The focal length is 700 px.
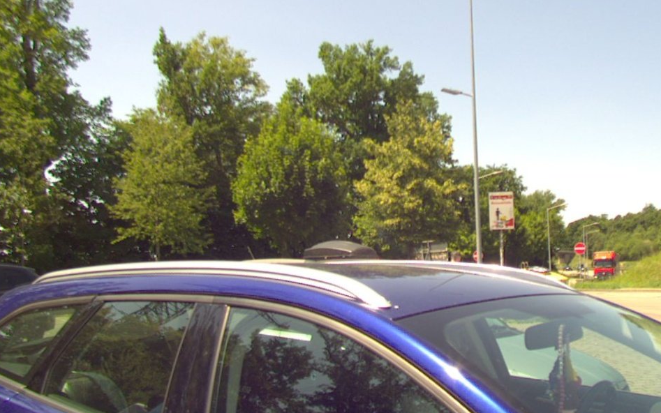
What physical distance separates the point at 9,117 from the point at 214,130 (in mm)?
14618

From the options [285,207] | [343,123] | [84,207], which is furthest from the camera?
[343,123]

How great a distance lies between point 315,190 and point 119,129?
784 inches

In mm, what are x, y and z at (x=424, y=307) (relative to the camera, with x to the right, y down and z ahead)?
(342, 353, 2471)

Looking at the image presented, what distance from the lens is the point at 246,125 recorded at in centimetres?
5145

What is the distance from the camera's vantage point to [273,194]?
34745mm

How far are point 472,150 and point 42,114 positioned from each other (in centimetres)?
2212

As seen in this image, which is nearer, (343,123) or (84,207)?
(84,207)

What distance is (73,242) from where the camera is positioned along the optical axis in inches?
1538

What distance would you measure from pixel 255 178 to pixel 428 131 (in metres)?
12.4

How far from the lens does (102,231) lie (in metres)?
39.9

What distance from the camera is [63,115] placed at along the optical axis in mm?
37923

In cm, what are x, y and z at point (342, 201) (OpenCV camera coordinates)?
(73, -24, 3833)

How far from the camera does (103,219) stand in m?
39.0

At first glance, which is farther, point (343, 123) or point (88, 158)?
point (343, 123)

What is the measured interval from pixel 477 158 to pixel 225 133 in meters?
28.3

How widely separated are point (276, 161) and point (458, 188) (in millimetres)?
13835

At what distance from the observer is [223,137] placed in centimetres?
4708

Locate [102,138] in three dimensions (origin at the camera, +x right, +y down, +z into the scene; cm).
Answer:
(-1283, -366, 4069)

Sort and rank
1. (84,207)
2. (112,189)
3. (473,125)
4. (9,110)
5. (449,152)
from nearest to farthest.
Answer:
(449,152)
(473,125)
(9,110)
(112,189)
(84,207)

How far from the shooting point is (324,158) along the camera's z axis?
1431 inches

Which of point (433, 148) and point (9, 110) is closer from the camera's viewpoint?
point (433, 148)

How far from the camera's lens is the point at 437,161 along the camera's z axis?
24.4 m
